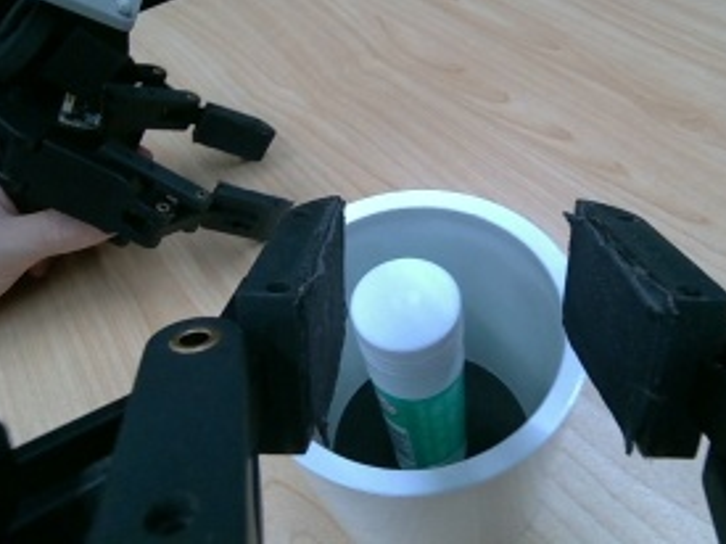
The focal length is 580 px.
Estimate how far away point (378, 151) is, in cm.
32.8
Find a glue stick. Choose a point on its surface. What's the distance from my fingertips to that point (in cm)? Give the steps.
Where the fingertips would meet: at (456, 260), depth ≈ 11.2 cm
Glue stick: at (405, 299), depth ≈ 13.1 cm
Forward = object depth − fingertip depth = 13.1 − 11.2 = 1.9 cm
Right of the fingertips ≈ -1.0 cm
Down from the fingertips ≈ 1.0 cm
Total distance = √(forward² + right² + down²) = √(1.9² + (-1.0)² + 1.0²) = 2.4 cm
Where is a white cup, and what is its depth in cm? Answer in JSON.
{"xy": [463, 500], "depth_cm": 11.9}
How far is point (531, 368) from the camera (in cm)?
18.1
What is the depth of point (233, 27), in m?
0.439
